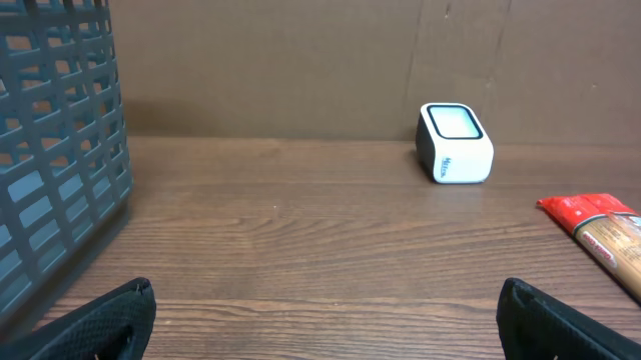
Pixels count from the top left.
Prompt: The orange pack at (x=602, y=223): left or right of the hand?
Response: Pretty sure it's right.

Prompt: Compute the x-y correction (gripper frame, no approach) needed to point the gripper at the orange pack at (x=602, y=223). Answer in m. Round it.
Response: Go 0.32 m to the right and 0.13 m down.

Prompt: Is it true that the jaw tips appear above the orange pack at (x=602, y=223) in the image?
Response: No.

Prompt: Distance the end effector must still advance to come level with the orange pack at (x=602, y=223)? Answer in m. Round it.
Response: Close to 0.23 m.

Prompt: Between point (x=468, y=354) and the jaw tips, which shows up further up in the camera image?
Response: The jaw tips are further up in the camera image.

